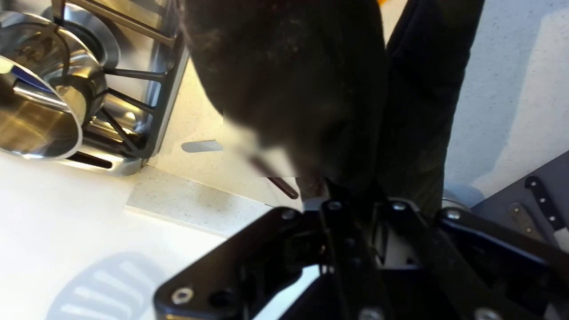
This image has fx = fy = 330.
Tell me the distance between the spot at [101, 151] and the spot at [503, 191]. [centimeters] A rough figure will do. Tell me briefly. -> It comes to 76 cm.
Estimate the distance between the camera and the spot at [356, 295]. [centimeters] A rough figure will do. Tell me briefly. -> Roughly 8 cm.
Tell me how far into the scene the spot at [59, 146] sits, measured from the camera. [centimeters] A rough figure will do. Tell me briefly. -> Somewhere near 44 cm.
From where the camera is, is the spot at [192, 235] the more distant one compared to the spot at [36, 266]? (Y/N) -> Y
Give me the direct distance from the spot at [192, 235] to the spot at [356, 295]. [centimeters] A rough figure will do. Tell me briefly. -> 60 cm
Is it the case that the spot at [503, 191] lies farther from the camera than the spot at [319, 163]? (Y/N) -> Y
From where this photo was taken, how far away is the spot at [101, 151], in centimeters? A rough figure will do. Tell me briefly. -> About 57 cm from the camera.
